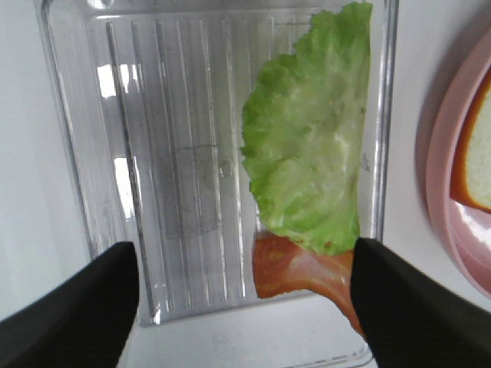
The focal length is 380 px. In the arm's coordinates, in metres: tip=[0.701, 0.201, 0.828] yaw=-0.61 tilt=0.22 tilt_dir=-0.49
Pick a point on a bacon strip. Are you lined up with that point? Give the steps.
Bacon strip: pixel (285, 267)
Going straight down, the gripper lands at: (204, 169)
Gap right in the picture ≈ 0.047 m
Gap up in the picture ≈ -0.060 m
Picture right, in the arm's axes = (cos(yaw), sin(yaw)) = (cos(-0.61), sin(-0.61)) = (0.820, -0.573)
Picture up, in the arm's axes = (-sin(yaw), cos(yaw)) = (0.573, 0.820)
Move = gap right × picture right + gap up × picture up = 0.047 × (0.820, -0.573) + (-0.060) × (0.573, 0.820) = (0.004, -0.076) m
Target = tip + move = (0.701, 0.201) + (0.004, -0.076) = (0.705, 0.125) m
Distance to move = √(0.004² + (-0.076)²) = 0.076 m
Lined up (within 0.02 m)? 0.076 ≥ 0.02, so no
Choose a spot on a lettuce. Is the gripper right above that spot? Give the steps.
Lettuce: pixel (304, 110)
Going straight down, the gripper lands at: (204, 169)
Gap right in the picture ≈ 0.035 m
Gap up in the picture ≈ 0.041 m
Picture right, in the arm's axes = (cos(yaw), sin(yaw)) = (cos(-0.61), sin(-0.61)) = (0.820, -0.573)
Picture up, in the arm's axes = (-sin(yaw), cos(yaw)) = (0.573, 0.820)
Move = gap right × picture right + gap up × picture up = 0.035 × (0.820, -0.573) + 0.041 × (0.573, 0.820) = (0.052, 0.014) m
Target = tip + move = (0.701, 0.201) + (0.052, 0.014) = (0.753, 0.215) m
Distance to move = √(0.052² + 0.014²) = 0.054 m
Lined up (within 0.02 m)? 0.054 ≥ 0.02, so no
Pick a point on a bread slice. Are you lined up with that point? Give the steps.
Bread slice: pixel (471, 170)
Going straight down, the gripper lands at: (204, 169)
Gap right in the picture ≈ 0.146 m
Gap up in the picture ≈ 0.001 m
Picture right, in the arm's axes = (cos(yaw), sin(yaw)) = (cos(-0.61), sin(-0.61)) = (0.820, -0.573)
Picture up, in the arm's axes = (-sin(yaw), cos(yaw)) = (0.573, 0.820)
Move = gap right × picture right + gap up × picture up = 0.146 × (0.820, -0.573) + 0.001 × (0.573, 0.820) = (0.120, -0.083) m
Target = tip + move = (0.701, 0.201) + (0.120, -0.083) = (0.821, 0.118) m
Distance to move = √(0.120² + (-0.083)²) = 0.146 m
Lined up (within 0.02 m)? 0.146 ≥ 0.02, so no
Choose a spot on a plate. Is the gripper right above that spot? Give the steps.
Plate: pixel (462, 226)
Going straight down, the gripper lands at: (204, 169)
Gap right in the picture ≈ 0.167 m
Gap up in the picture ≈ -0.045 m
Picture right, in the arm's axes = (cos(yaw), sin(yaw)) = (cos(-0.61), sin(-0.61)) = (0.820, -0.573)
Picture up, in the arm's axes = (-sin(yaw), cos(yaw)) = (0.573, 0.820)
Move = gap right × picture right + gap up × picture up = 0.167 × (0.820, -0.573) + (-0.045) × (0.573, 0.820) = (0.111, -0.133) m
Target = tip + move = (0.701, 0.201) + (0.111, -0.133) = (0.812, 0.068) m
Distance to move = √(0.111² + (-0.133)²) = 0.173 m
Lined up (within 0.02 m)? 0.173 ≥ 0.02, so no
